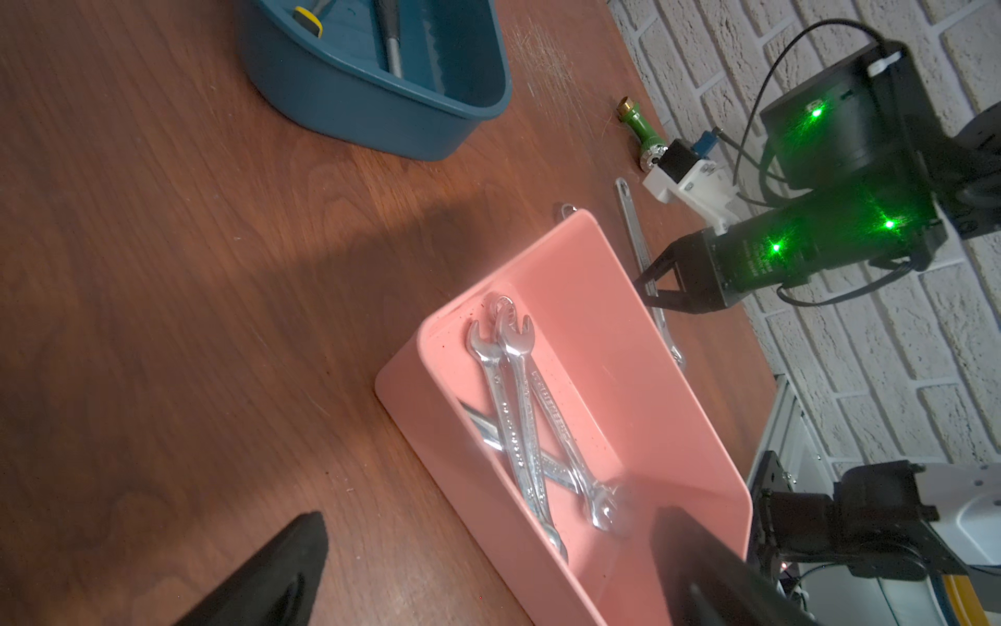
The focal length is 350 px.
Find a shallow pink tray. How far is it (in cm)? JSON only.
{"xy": [648, 440], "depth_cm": 27.8}
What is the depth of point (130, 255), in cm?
15.2
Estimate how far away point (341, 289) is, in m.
0.201
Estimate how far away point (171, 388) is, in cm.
14.8
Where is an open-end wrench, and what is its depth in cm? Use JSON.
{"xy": [516, 342], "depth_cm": 25.8}
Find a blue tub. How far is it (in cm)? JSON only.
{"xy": [325, 81], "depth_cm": 18.0}
